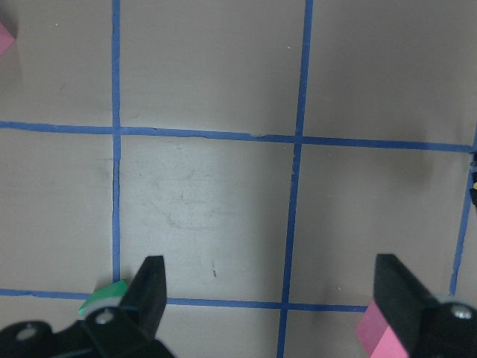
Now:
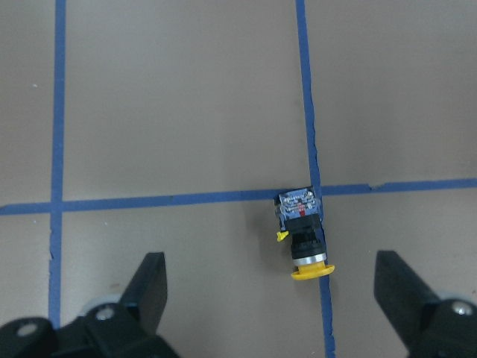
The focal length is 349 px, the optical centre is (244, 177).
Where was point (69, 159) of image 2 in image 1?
[309, 107]
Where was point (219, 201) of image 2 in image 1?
[407, 147]
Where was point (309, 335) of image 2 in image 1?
[448, 242]
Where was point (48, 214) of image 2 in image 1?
[293, 144]
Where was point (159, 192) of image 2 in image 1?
[367, 137]
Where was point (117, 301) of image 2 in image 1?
on the gripper
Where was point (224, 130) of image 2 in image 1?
[420, 96]
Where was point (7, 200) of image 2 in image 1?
[267, 131]
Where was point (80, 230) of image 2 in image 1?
[312, 157]
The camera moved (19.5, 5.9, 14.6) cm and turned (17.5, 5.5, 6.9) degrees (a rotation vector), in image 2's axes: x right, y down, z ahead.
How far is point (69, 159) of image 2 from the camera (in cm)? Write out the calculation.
Match in image 1: (309, 107)
Lens distortion: small
Corrected for the turn = (309, 107) rotated by (-17.5, -5.5, -6.9) degrees = (272, 210)
Shift in x = 272 - 69 = 203 px
Pixels from centre = 272 - 244 = 28 px
Depth = (focal length * move right - pixels from centre * move ahead) / shift = (349 * 19.5 - 28 * 14.6) / 203 = (6805.5 - 408.8) / 203 = 6396.7 / 203 = 31.5 cm
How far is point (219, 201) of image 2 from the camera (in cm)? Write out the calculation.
Match in image 1: (407, 147)
Lens distortion: small
Corrected for the turn = (407, 147) rotated by (-17.5, -5.5, -6.9) degrees = (371, 237)
Shift in x = 371 - 219 = 152 px
Pixels from centre = 371 - 244 = 127 px
Depth = (focal length * move right - pixels from centre * move ahead) / shift = (349 * 19.5 - 127 * 14.6) / 152 = (6805.5 - 1854.2) / 152 = 4951.3 / 152 = 32.6 cm
